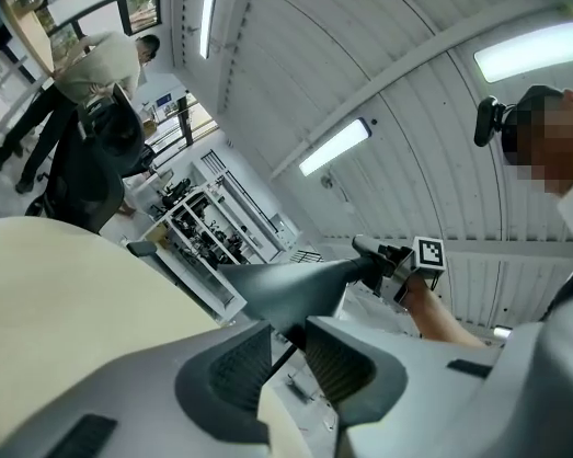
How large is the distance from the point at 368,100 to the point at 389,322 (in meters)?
5.849

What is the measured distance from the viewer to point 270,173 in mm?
3728

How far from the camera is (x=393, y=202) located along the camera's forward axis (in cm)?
202.1

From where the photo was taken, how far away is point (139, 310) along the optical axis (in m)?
0.366

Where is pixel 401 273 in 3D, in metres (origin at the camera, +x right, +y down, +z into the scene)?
(0.240, 0.091, 0.298)

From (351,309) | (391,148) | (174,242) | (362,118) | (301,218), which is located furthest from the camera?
(351,309)

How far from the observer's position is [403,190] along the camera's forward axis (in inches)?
70.47

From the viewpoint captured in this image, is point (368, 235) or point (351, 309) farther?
point (351, 309)

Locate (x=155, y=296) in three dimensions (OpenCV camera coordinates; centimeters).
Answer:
(-49.3, 24.7, 49.7)

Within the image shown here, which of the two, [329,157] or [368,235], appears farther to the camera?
[368,235]

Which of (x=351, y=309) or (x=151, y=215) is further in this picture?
(x=351, y=309)

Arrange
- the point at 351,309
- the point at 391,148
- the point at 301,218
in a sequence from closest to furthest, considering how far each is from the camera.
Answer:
the point at 391,148 < the point at 301,218 < the point at 351,309

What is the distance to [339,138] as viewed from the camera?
1.568 m

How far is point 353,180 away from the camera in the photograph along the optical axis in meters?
2.313

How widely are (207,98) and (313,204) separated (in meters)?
3.397

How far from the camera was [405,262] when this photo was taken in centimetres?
29.6

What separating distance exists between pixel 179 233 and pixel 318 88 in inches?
114.24

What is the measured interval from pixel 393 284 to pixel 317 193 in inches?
118.93

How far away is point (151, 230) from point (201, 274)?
156.7 cm

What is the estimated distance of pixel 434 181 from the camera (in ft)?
4.626

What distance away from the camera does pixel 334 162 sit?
233.2cm

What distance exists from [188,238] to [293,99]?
274.4 centimetres

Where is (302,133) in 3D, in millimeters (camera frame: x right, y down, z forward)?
(246, -1459, 2329)
